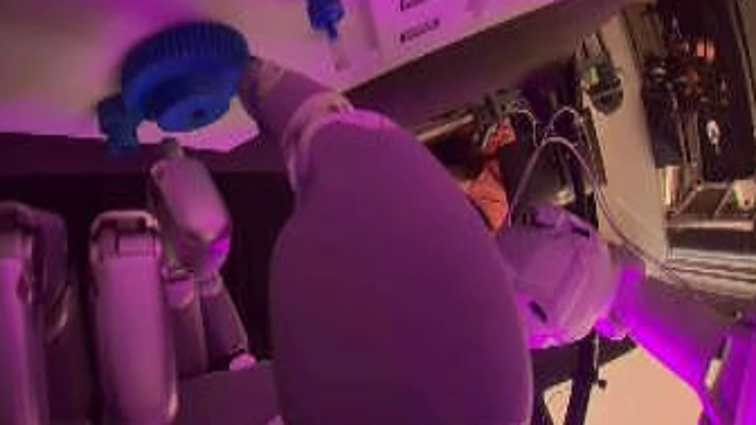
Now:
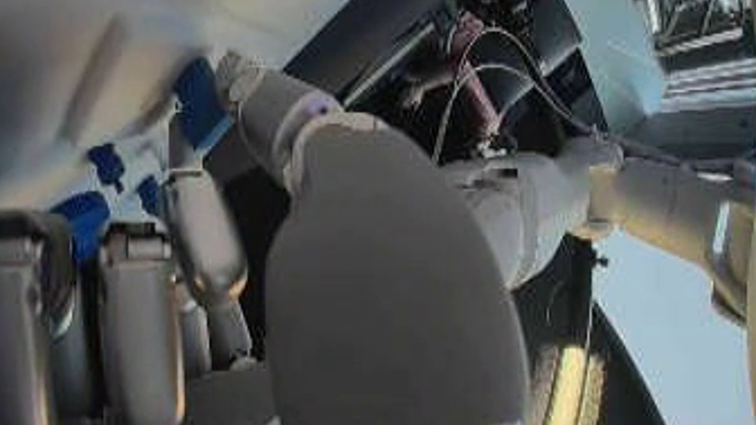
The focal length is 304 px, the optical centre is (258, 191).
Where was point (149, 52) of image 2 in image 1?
out of view
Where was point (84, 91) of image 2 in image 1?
out of view
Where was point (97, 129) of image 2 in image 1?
out of view
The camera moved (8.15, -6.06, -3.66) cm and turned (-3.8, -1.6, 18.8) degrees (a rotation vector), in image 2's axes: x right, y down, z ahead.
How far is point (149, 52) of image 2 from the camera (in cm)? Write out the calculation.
Same point in image 1: out of view, so can't triangulate
Depth ≈ 10.0 cm
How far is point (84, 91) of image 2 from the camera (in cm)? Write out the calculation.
Same point in image 1: out of view, so can't triangulate
Depth ≈ 9.4 cm
